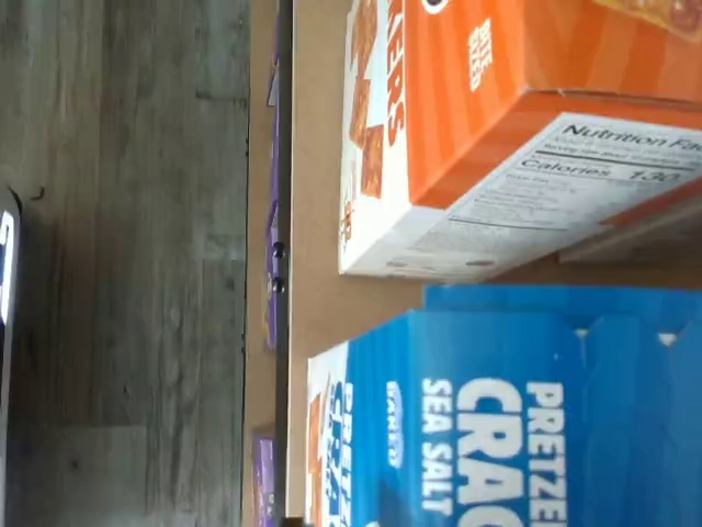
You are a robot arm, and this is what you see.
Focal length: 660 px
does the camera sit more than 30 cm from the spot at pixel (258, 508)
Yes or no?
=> yes
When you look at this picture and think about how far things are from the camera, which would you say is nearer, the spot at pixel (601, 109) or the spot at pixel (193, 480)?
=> the spot at pixel (601, 109)
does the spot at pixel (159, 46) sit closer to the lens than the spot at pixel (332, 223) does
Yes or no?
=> no
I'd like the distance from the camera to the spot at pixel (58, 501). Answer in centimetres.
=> 92.4 cm
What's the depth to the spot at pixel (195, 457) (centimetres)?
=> 96.7 cm
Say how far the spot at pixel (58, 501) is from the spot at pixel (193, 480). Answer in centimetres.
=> 18.2 cm
